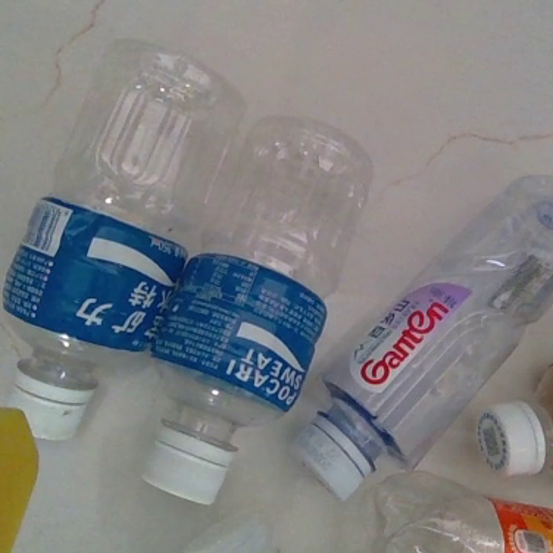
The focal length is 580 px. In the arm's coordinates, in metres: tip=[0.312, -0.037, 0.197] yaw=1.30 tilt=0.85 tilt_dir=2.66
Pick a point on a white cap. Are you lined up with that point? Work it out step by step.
White cap: pixel (186, 465)
Where the gripper would land if it went straight down: (237, 443)
Gap right in the image ≈ -0.019 m
Gap up in the image ≈ -0.007 m
Image right, in the arm's axes = (cos(yaw), sin(yaw)) = (cos(1.30), sin(1.30)) = (0.267, 0.964)
Image up, in the arm's axes = (-sin(yaw), cos(yaw)) = (-0.964, 0.267)
Move = gap right × image right + gap up × image up = -0.019 × (0.267, 0.964) + (-0.007) × (-0.964, 0.267) = (0.002, -0.020) m
Target = tip + move = (0.312, -0.037) + (0.002, -0.020) = (0.314, -0.057) m
Length of the move = √(0.002² + (-0.020)²) = 0.02010 m
Lined up (within 0.02 m)? 0.02010 ≥ 0.02, so no
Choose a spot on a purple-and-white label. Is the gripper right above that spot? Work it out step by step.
Purple-and-white label: pixel (421, 314)
Where the gripper would land if it went straight down: (237, 443)
Gap right in the image ≈ 0.075 m
Gap up in the image ≈ 0.051 m
Image right, in the arm's axes = (cos(yaw), sin(yaw)) = (cos(1.30), sin(1.30)) = (0.267, 0.964)
Image up, in the arm's axes = (-sin(yaw), cos(yaw)) = (-0.964, 0.267)
Move = gap right × image right + gap up × image up = 0.075 × (0.267, 0.964) + 0.051 × (-0.964, 0.267) = (-0.029, 0.086) m
Target = tip + move = (0.312, -0.037) + (-0.029, 0.086) = (0.283, 0.049) m
Length of the move = √((-0.029)² + 0.086²) = 0.091 m
Lined up (within 0.02 m)? 0.091 ≥ 0.02, so no
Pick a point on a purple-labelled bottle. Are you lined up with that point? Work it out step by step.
Purple-labelled bottle: pixel (408, 377)
Where the gripper would land if it went straight down: (237, 443)
Gap right in the image ≈ 0.067 m
Gap up in the image ≈ 0.025 m
Image right, in the arm's axes = (cos(yaw), sin(yaw)) = (cos(1.30), sin(1.30)) = (0.267, 0.964)
Image up, in the arm's axes = (-sin(yaw), cos(yaw)) = (-0.964, 0.267)
Move = gap right × image right + gap up × image up = 0.067 × (0.267, 0.964) + 0.025 × (-0.964, 0.267) = (-0.006, 0.071) m
Target = tip + move = (0.312, -0.037) + (-0.006, 0.071) = (0.306, 0.034) m
Length of the move = √((-0.006)² + 0.071²) = 0.071 m
Lined up (within 0.02 m)? 0.071 ≥ 0.02, so no
